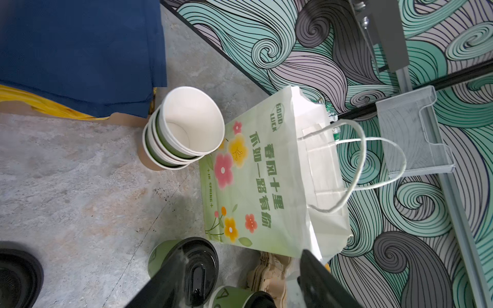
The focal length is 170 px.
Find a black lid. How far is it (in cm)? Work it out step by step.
Location: (197, 249)
Opposite edges: (180, 241), (210, 294)
Span in pixels = √((210 − 180)² + (294 − 241)²) = 61 px
True span ≈ 8.1 cm
Distance from the camera = focal length × true span ÷ span in pixels = 170 × 8.1 ÷ 61 = 22.6 cm
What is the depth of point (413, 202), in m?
0.589
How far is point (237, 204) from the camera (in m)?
0.307
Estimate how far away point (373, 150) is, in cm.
71.3
